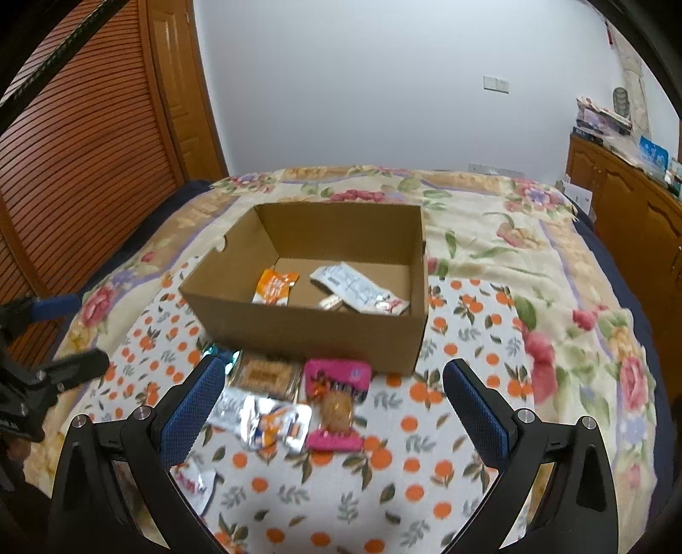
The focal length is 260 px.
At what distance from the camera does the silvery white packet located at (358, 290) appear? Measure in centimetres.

Roughly 41.6 centimetres from the viewpoint.

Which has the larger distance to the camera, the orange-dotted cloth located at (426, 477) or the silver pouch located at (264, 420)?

The silver pouch is deeper.

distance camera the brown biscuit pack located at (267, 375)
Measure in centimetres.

The depth is 32.1 centimetres.

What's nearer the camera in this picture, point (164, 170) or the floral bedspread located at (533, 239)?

The nearer one is the floral bedspread located at (533, 239).

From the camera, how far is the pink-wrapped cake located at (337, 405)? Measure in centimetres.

I'd say 27.0 centimetres.

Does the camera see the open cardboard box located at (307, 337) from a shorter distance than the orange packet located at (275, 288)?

yes

